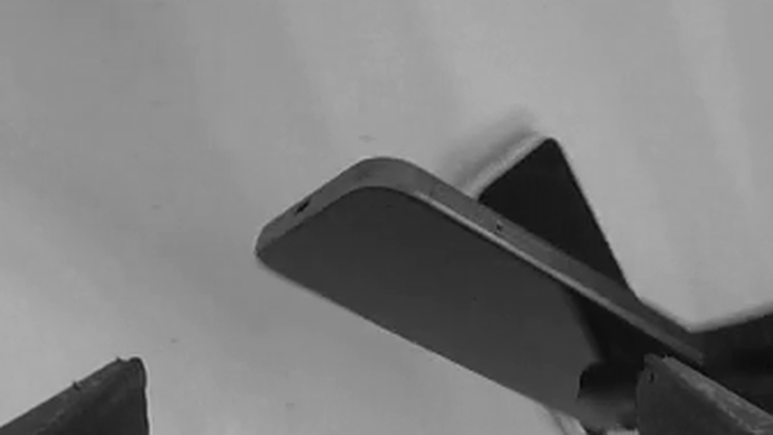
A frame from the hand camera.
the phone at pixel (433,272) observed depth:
9.2 in.
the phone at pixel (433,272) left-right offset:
0.5 in to the right.
